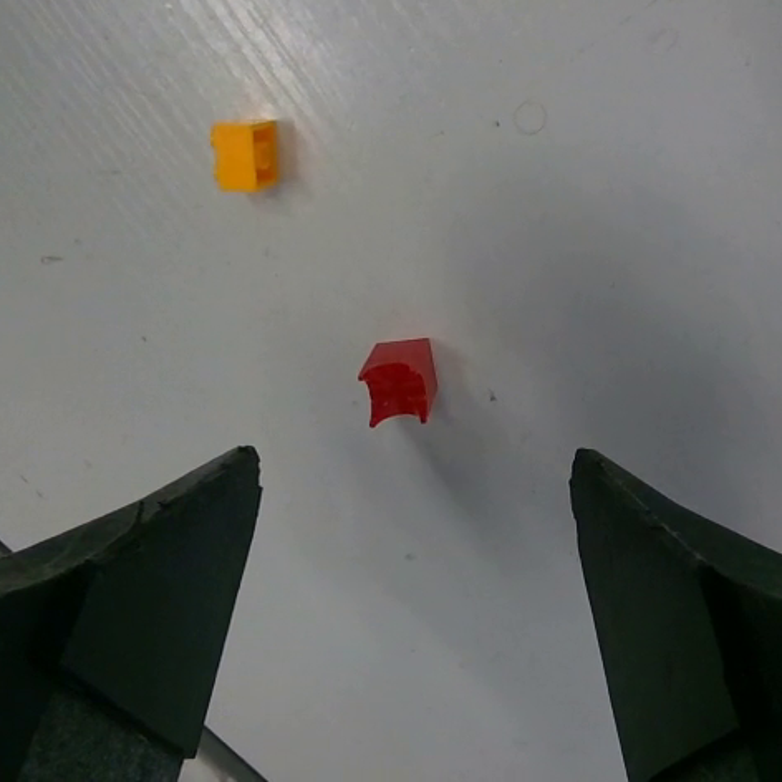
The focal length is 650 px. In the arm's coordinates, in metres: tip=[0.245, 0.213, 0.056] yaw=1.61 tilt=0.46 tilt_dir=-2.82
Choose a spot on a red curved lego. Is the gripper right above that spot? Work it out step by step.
Red curved lego: pixel (398, 381)
Spot straight below the gripper: (433, 399)
Offset right in the picture ≈ -0.009 m
Offset up in the picture ≈ 0.004 m
Picture right, in the arm's axes = (cos(yaw), sin(yaw)) = (cos(1.61), sin(1.61)) = (-0.039, 0.999)
Picture up, in the arm's axes = (-sin(yaw), cos(yaw)) = (-0.999, -0.039)
Move = offset right × picture right + offset up × picture up = -0.009 × (-0.039, 0.999) + 0.004 × (-0.999, -0.039) = (-0.004, -0.009) m
Target = tip + move = (0.245, 0.213) + (-0.004, -0.009) = (0.241, 0.204) m
Distance to move = √((-0.004)² + (-0.009)²) = 0.010 m
Lined up (within 0.02 m)? 0.010 < 0.02, so yes
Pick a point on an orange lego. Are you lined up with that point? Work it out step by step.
Orange lego: pixel (246, 154)
Spot straight below the gripper: (433, 399)
Offset right in the picture ≈ -0.045 m
Offset up in the picture ≈ 0.063 m
Picture right, in the arm's axes = (cos(yaw), sin(yaw)) = (cos(1.61), sin(1.61)) = (-0.039, 0.999)
Picture up, in the arm's axes = (-sin(yaw), cos(yaw)) = (-0.999, -0.039)
Move = offset right × picture right + offset up × picture up = -0.045 × (-0.039, 0.999) + 0.063 × (-0.999, -0.039) = (-0.061, -0.047) m
Target = tip + move = (0.245, 0.213) + (-0.061, -0.047) = (0.184, 0.166) m
Distance to move = √((-0.061)² + (-0.047)²) = 0.077 m
Lined up (within 0.02 m)? 0.077 ≥ 0.02, so no
